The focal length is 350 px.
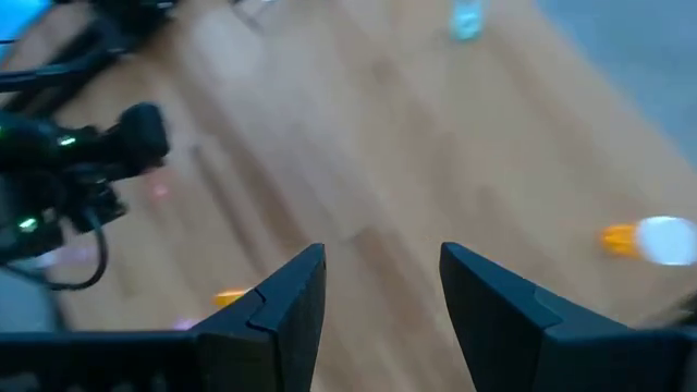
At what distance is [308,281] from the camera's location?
7.9cm

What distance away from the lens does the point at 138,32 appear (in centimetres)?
56.1

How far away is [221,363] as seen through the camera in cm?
3.9

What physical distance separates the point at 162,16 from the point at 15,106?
303 millimetres

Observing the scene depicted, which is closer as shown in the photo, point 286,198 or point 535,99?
point 535,99

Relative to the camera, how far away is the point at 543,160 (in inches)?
10.71

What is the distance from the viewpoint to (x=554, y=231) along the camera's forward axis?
26.5 cm

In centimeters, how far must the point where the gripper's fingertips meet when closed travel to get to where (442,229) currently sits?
18.5

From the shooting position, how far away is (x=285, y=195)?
1.581 ft

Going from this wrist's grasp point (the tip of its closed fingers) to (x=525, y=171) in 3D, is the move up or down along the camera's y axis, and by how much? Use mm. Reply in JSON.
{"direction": "up", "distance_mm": 38}

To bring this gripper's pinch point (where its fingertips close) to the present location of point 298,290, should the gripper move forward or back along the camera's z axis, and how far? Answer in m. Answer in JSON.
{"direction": "back", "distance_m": 0.035}

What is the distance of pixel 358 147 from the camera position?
307mm

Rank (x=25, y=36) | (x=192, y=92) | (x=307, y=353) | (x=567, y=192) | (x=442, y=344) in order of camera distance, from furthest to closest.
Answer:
(x=25, y=36) > (x=192, y=92) > (x=442, y=344) > (x=567, y=192) > (x=307, y=353)

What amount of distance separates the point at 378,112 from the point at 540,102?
129 millimetres

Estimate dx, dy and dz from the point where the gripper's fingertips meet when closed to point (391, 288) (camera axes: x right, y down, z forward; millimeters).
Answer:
(33, 93, 327)

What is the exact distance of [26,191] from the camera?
278mm

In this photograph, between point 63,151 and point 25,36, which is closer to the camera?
point 63,151

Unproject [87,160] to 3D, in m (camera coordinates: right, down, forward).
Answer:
(-0.264, -0.036, 0.346)

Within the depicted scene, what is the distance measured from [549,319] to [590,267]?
239 mm

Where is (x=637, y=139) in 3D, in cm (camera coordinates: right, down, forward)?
(20.6, -4.2, 25.7)

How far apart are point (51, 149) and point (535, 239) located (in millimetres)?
412

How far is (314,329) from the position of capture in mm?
87

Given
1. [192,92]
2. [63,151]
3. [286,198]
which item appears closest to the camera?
[63,151]

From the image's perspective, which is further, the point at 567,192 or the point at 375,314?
the point at 375,314

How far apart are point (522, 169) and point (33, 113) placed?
0.747 meters

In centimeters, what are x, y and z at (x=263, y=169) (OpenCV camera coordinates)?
(-12.9, -3.9, 49.4)

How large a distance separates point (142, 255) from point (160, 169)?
13.1 centimetres
